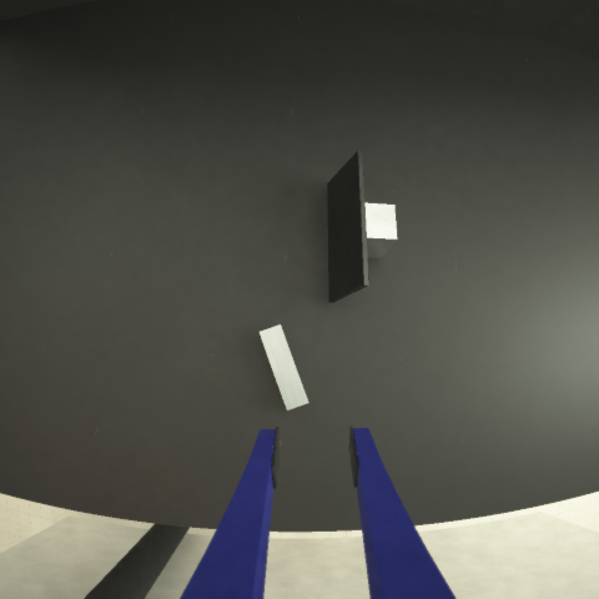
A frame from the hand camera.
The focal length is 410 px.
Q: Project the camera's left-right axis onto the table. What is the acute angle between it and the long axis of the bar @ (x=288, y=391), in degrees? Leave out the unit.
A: 70
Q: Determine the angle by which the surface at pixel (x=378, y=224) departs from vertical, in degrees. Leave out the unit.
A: 90
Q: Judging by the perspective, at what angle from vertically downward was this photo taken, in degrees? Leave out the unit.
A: 13
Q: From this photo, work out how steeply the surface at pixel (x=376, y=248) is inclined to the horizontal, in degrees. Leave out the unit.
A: 90
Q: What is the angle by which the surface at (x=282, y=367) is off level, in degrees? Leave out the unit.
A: 0
